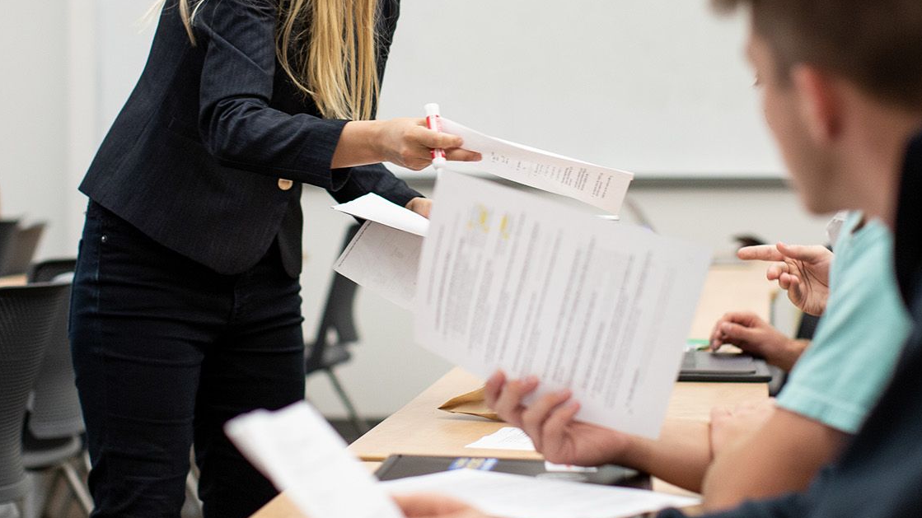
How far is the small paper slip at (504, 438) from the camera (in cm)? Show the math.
Endpoints: (464, 446), (534, 450)
True size: about 7.8 cm
Size in pixels = sqrt((534 - 464)^2 + (450 - 446)^2) = 70 px
Focal length: about 1370 px
Depth = focal length * true size / size in pixels = 1370 * 7.8 / 70 = 152.7 cm
